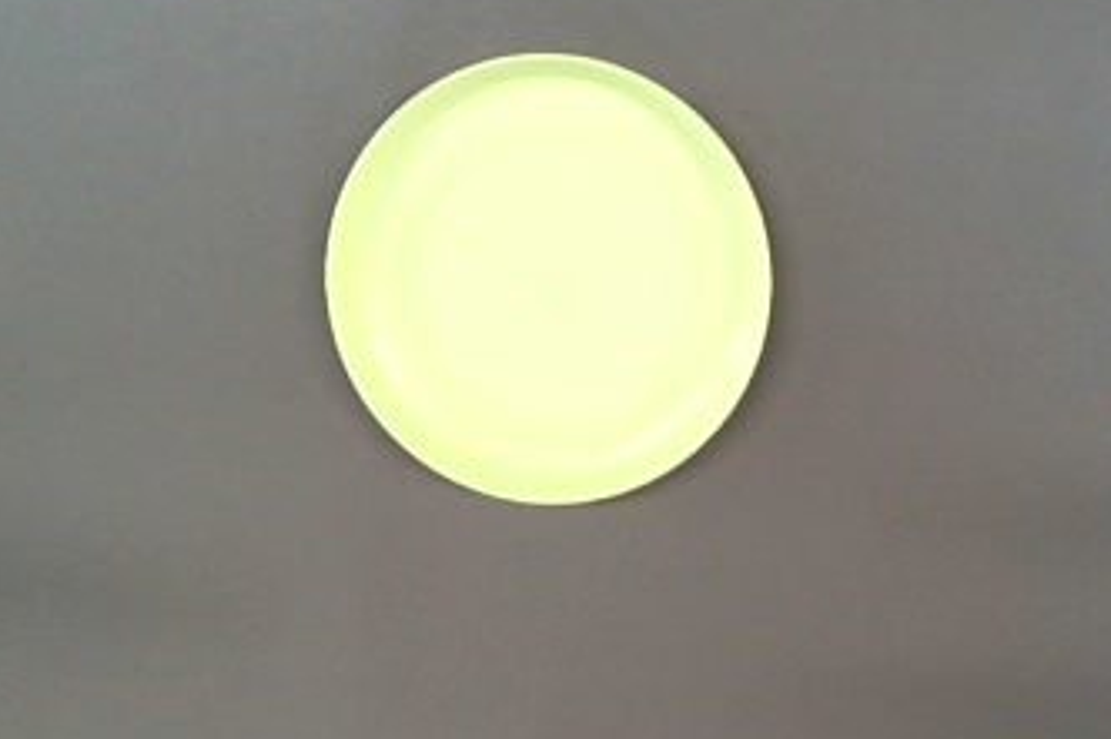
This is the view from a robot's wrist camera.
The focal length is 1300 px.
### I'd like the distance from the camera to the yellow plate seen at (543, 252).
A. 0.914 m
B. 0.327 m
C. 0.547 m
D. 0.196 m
C

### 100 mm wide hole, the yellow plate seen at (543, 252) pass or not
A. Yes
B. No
B

